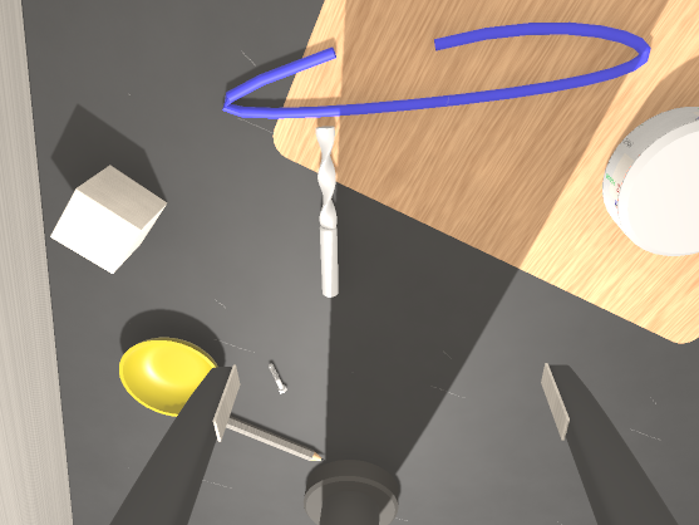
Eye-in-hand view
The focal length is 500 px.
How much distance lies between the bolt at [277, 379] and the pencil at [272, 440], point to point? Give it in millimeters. ~70 millimeters
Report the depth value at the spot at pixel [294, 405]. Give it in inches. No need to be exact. 17 inches or so.
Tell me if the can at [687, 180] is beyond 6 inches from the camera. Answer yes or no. yes
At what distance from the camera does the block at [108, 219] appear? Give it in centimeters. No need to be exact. I'd estimate 31 centimeters.
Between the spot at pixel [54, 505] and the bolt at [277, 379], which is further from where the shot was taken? The spot at pixel [54, 505] lies farther out.
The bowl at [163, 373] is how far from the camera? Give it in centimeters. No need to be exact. About 43 centimeters.
